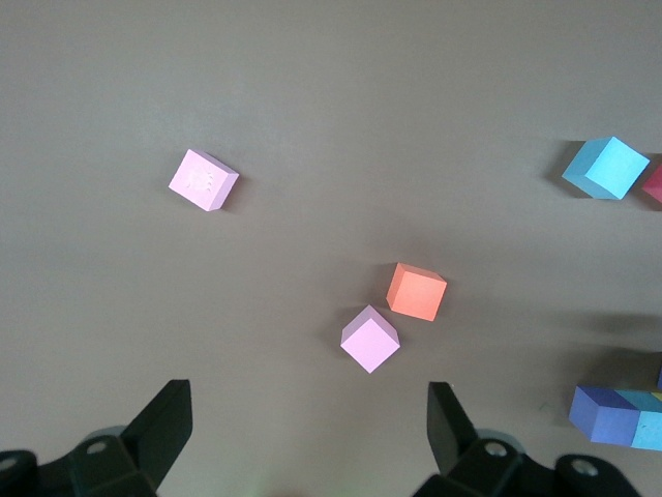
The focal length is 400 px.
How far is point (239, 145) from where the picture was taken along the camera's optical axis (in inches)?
23.07

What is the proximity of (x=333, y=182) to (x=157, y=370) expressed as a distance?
1.364 ft

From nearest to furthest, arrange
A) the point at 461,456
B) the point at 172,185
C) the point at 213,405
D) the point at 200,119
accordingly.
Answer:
the point at 461,456, the point at 172,185, the point at 200,119, the point at 213,405

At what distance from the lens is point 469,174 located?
587mm

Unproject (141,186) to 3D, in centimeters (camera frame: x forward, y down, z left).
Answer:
(59.9, -9.9, 29.0)

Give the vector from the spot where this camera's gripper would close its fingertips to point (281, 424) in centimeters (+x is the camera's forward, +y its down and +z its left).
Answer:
(49.9, 22.1, 7.7)

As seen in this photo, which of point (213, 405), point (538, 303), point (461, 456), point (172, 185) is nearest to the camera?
point (461, 456)

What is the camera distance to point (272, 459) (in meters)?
0.675

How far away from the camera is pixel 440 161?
0.584m

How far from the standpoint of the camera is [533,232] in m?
0.600

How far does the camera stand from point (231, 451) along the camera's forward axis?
0.674 metres

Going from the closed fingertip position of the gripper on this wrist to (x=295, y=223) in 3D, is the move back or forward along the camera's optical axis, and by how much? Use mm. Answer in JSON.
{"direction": "forward", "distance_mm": 440}

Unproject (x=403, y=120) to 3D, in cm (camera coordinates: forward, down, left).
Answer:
(57.5, -19.0, -10.0)

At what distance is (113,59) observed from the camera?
0.568 metres

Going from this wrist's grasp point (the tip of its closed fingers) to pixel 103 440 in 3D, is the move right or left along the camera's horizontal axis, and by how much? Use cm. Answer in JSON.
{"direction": "left", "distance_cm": 5.1}

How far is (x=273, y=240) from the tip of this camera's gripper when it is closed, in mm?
460

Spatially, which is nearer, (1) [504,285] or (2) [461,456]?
(2) [461,456]

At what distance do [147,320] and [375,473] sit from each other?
17.97 inches

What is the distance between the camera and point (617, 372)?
63.6 cm

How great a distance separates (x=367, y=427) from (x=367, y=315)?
0.687ft

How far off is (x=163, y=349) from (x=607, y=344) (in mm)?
708

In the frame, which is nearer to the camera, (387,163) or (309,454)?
(387,163)

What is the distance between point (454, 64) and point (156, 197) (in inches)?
18.69

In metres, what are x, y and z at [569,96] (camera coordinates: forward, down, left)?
(0.566, -0.222, -0.335)

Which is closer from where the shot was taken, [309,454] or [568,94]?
[568,94]

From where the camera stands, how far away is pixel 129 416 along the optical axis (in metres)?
0.667

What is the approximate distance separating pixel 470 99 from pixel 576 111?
154 mm
